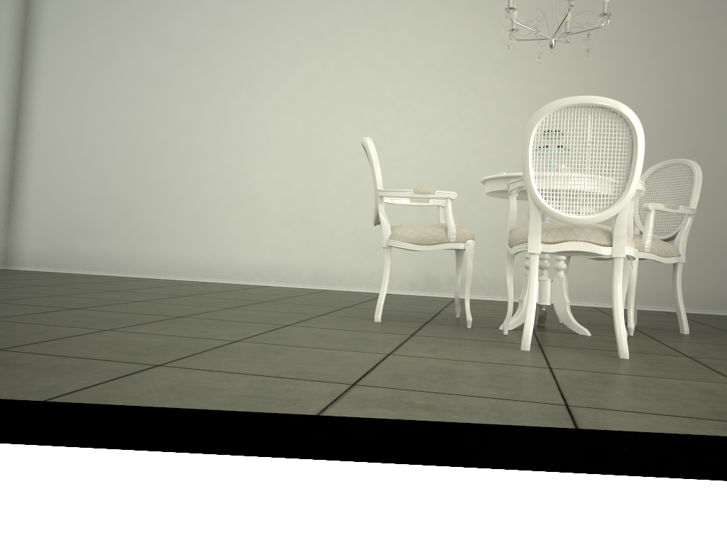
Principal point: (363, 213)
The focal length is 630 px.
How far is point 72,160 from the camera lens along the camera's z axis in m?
6.85

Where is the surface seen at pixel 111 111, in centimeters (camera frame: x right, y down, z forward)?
(-273, -111, 679)

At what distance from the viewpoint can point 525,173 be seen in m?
2.67

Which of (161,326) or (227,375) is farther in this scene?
(161,326)

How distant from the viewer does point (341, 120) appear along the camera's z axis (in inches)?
245

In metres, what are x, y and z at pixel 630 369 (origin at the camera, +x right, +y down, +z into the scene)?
(0.98, 0.57, 2.30)

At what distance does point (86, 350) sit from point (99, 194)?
5040mm

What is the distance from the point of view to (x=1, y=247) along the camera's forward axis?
271 inches

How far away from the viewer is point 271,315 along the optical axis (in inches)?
139

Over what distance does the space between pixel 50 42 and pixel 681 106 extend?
21.5ft

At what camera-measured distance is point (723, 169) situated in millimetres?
5439

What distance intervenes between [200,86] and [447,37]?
2.60 meters

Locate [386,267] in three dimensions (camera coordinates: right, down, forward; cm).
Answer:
(13, 30, 350)

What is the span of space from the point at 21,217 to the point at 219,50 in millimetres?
2901

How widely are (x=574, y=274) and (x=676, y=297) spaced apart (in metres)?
1.98

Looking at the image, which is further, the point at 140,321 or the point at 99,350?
the point at 140,321

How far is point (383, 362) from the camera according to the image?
2.17 metres

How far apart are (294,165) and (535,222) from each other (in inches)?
154

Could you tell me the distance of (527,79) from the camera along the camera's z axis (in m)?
5.86

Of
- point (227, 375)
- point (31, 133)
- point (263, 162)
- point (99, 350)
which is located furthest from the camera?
point (31, 133)

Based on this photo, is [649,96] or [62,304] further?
[649,96]

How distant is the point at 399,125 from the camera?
20.0 feet

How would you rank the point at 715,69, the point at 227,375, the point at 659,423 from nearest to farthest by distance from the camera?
the point at 659,423 < the point at 227,375 < the point at 715,69
